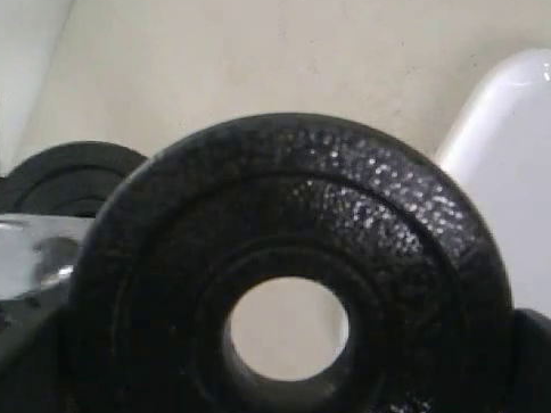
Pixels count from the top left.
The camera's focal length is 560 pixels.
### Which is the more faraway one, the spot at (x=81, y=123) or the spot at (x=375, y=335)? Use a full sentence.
Between the spot at (x=81, y=123) and the spot at (x=375, y=335), the object deeper in the scene is the spot at (x=81, y=123).

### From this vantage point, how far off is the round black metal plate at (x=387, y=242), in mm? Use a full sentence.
The round black metal plate at (x=387, y=242) appears at a camera distance of 90 millimetres.

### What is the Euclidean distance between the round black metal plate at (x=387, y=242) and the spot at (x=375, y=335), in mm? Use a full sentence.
The straight-line distance between the round black metal plate at (x=387, y=242) and the spot at (x=375, y=335) is 16 millimetres.

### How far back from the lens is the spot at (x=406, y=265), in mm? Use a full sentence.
The estimated depth of the spot at (x=406, y=265) from the camera is 91 millimetres.

